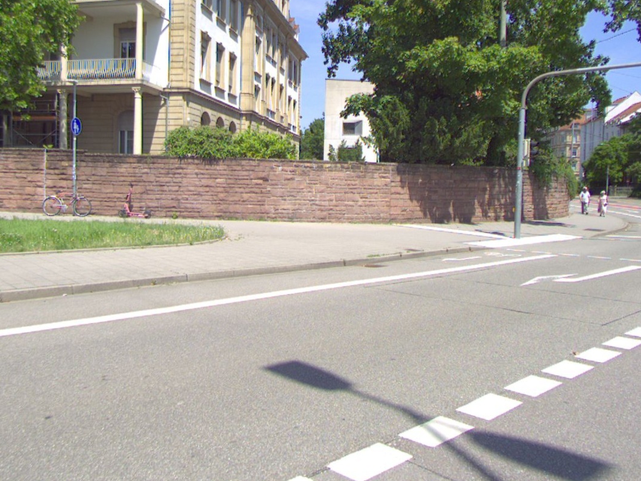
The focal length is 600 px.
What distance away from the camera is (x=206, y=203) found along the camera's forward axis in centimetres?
2130

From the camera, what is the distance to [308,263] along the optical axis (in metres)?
11.9

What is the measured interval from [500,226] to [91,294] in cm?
1862

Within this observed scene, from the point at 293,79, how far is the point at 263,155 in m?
46.0

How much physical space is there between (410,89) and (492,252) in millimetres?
15871

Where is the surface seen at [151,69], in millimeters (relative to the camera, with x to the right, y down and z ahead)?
(-9512, -9284, 32364)

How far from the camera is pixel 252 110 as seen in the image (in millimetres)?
43537

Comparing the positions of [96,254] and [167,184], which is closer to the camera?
[96,254]

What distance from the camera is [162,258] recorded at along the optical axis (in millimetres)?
10945

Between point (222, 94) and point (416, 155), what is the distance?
19.3m

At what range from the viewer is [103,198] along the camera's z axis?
67.8 feet

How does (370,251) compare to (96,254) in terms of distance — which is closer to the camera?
(96,254)

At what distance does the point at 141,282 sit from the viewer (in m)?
9.07

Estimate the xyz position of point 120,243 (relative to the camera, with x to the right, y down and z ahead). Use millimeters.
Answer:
(-4149, 85, 12064)

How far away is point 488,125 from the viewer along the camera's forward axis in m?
24.0

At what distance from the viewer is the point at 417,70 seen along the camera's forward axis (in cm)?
2394

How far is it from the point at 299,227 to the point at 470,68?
29.8ft

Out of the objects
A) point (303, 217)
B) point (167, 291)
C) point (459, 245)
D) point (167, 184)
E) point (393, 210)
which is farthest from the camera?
point (393, 210)

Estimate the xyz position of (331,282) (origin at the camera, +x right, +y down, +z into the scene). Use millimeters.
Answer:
(151, 650, 9807)

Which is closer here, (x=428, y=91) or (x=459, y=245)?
(x=459, y=245)

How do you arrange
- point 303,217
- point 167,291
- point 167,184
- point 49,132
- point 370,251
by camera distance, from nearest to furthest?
1. point 167,291
2. point 370,251
3. point 167,184
4. point 303,217
5. point 49,132

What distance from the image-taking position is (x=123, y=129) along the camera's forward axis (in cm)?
3342

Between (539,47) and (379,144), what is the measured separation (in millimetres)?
7487
